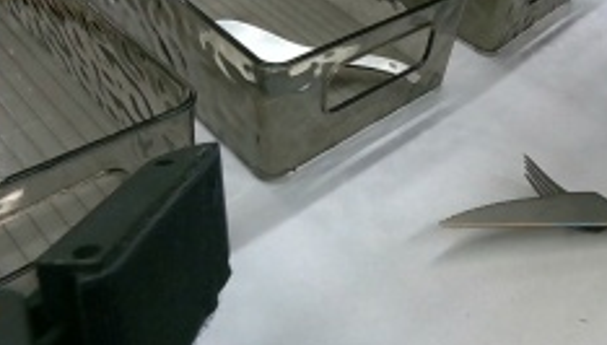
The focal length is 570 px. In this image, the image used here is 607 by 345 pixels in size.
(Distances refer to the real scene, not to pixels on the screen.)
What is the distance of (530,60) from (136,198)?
377 millimetres

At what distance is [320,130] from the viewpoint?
299mm

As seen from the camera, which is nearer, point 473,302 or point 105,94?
point 473,302

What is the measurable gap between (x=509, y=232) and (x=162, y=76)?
0.19 metres

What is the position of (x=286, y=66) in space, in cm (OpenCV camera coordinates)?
(-0.7, -4.7, 25.0)

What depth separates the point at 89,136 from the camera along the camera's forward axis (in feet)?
1.04

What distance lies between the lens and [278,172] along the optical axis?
30.0 cm

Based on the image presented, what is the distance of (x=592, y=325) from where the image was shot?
0.25 meters

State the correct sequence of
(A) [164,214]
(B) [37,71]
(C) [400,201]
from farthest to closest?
(B) [37,71] > (C) [400,201] > (A) [164,214]

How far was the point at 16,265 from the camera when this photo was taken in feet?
0.85

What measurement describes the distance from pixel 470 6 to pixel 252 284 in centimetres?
25.4

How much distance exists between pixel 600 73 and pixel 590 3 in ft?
0.36

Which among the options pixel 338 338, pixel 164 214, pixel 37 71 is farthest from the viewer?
pixel 37 71

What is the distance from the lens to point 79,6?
11.20 inches

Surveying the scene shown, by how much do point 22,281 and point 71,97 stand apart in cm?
14.0

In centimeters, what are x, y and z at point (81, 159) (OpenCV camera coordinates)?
(-7.5, -0.5, 20.8)

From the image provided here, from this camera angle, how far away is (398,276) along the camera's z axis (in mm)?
266

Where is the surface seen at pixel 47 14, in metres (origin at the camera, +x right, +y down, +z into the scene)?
(-0.139, -0.088, 0.331)

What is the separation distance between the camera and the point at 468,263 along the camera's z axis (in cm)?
27.3

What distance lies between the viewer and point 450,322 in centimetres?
25.0

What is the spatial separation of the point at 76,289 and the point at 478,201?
10.30 inches

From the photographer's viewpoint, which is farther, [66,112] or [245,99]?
[66,112]

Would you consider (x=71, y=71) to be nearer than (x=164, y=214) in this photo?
No
